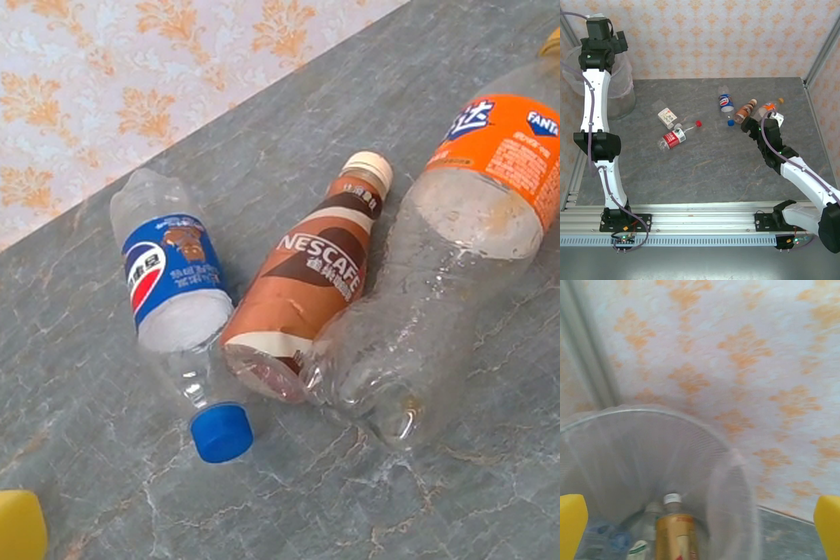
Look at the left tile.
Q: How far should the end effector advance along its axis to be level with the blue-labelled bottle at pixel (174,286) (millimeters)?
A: 225 millimeters
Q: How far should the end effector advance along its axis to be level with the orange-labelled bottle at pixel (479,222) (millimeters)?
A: 161 millimeters
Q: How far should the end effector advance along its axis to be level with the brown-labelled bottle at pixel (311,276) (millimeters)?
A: 184 millimeters
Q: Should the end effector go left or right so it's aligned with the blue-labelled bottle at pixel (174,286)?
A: left
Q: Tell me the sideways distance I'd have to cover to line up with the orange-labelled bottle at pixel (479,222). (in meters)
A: right 0.079 meters
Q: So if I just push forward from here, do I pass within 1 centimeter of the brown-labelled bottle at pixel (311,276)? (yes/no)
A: no
